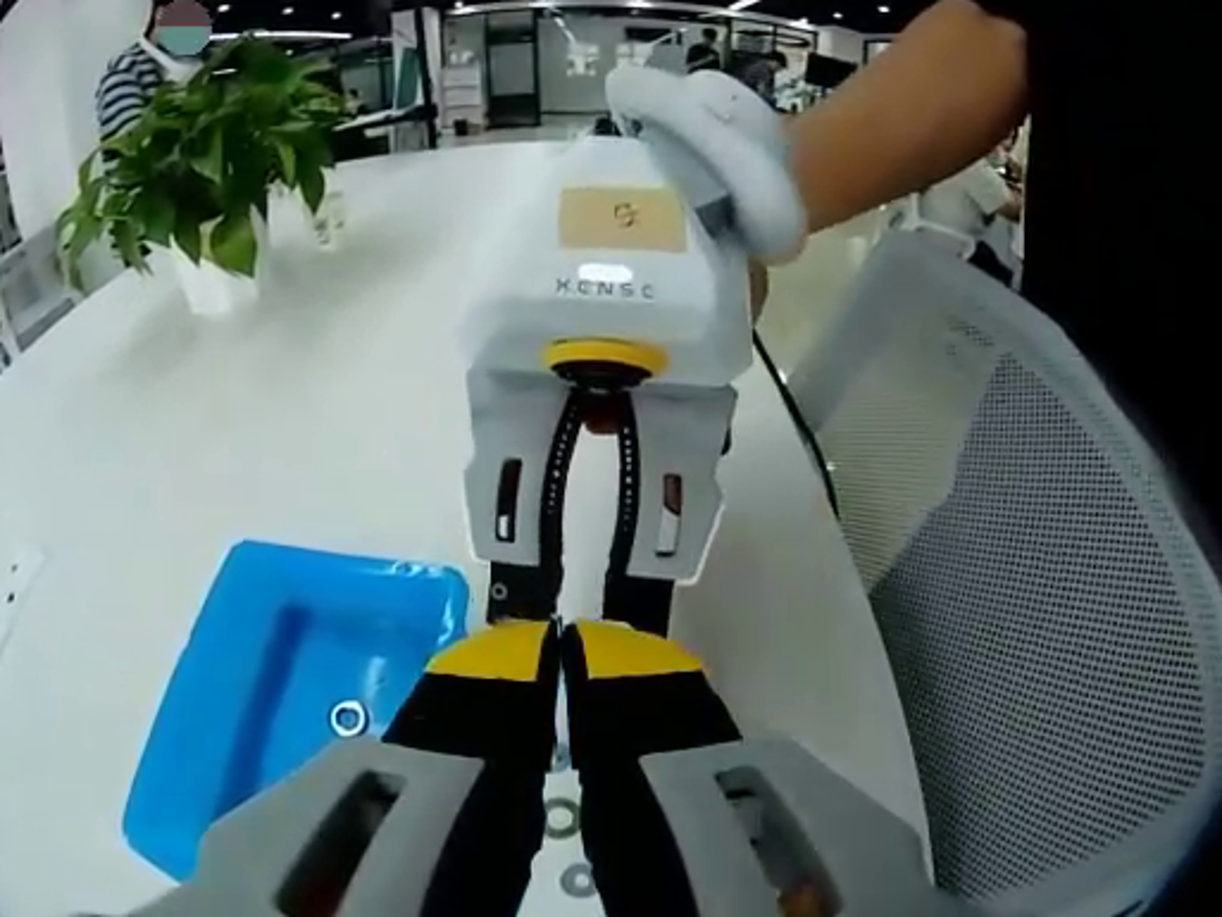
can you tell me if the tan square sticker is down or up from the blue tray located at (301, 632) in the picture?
up
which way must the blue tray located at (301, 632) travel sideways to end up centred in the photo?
right
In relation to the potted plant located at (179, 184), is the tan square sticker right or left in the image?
right
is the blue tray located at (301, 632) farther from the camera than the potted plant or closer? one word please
closer
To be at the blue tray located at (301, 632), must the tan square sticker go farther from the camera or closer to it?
farther
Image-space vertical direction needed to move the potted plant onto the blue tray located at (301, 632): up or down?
down
